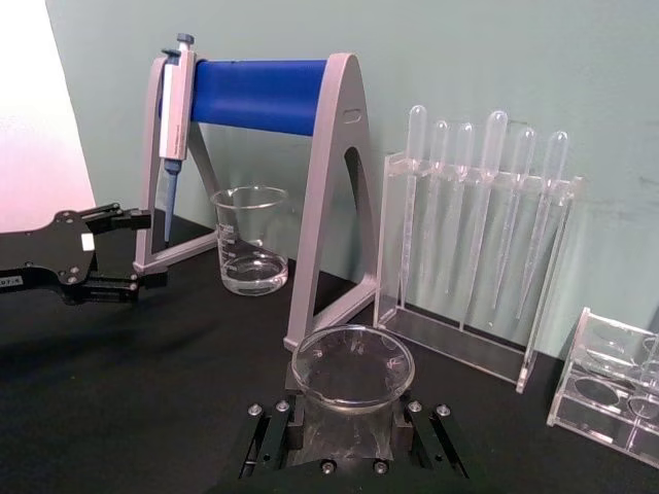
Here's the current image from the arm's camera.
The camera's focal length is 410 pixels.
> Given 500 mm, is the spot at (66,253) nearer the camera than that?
Yes.
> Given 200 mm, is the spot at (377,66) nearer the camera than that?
No.
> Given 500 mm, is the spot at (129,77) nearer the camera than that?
No.
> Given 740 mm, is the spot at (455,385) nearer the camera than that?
Yes.
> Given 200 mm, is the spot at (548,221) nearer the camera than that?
No.
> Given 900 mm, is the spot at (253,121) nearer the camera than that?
Yes.
